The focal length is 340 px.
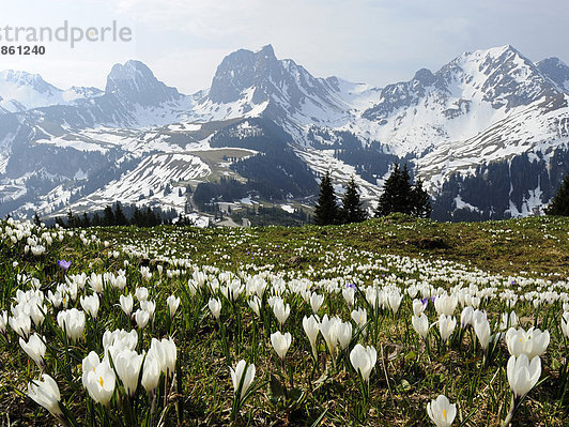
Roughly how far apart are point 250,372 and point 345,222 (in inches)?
2289

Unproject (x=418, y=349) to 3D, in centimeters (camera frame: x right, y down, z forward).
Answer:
(104, 105, 259)

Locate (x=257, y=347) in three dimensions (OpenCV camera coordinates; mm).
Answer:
(-200, 996, 2527)

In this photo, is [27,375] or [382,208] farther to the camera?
[382,208]

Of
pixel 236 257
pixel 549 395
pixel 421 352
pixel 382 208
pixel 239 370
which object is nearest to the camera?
pixel 239 370

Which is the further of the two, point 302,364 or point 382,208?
point 382,208

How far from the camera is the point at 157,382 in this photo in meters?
1.52

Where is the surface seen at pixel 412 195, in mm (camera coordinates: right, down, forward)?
(22538, -3148, 58926)

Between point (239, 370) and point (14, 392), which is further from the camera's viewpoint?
point (14, 392)

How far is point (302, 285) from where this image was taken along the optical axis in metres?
4.05

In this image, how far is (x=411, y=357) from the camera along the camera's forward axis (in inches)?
94.8

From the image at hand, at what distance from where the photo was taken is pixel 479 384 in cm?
217

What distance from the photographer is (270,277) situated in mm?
5646

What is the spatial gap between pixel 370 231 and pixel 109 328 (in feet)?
70.8

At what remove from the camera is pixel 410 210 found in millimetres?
58719

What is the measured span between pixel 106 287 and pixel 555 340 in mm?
4401

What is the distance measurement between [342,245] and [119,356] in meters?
18.4

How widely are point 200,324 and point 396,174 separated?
5831 cm

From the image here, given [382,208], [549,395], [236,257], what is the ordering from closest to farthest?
[549,395]
[236,257]
[382,208]

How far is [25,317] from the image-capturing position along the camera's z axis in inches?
90.5

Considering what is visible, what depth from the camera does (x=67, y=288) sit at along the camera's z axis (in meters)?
3.24

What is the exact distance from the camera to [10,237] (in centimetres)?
699

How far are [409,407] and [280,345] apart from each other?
31.2 inches
